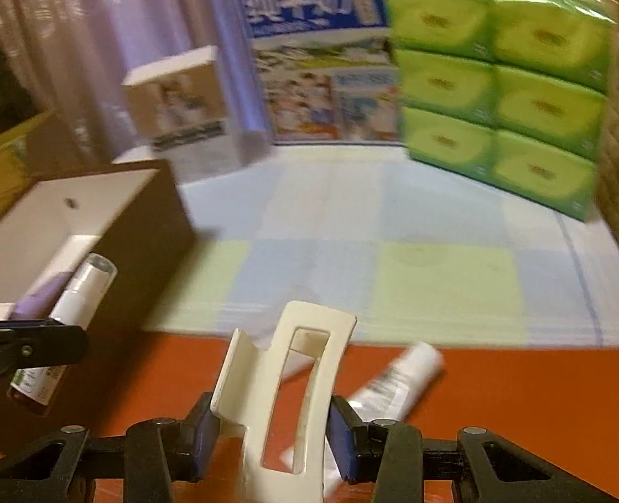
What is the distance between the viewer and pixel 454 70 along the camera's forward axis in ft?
1.420

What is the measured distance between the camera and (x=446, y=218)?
465 mm

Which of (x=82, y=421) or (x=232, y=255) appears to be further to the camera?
(x=232, y=255)

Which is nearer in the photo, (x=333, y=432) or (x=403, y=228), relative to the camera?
(x=333, y=432)

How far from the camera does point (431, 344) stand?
0.341m

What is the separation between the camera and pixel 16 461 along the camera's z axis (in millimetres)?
61

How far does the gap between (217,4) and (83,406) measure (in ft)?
4.597

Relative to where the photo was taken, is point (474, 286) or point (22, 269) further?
point (22, 269)

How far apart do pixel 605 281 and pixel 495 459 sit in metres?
0.390

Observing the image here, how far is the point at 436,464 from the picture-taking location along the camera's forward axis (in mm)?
83

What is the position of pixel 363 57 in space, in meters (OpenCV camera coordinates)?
(0.078, -0.271, 0.528)

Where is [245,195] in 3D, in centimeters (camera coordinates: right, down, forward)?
(-8.8, -7.9, 56.9)

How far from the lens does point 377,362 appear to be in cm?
33.7

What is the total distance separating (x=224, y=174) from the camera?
62.6 cm

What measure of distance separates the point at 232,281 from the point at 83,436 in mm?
365

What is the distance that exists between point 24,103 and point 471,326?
2103 millimetres

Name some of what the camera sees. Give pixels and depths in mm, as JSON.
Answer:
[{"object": "open box", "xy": [75, 232], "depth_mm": 564}]

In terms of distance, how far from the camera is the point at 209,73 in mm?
519
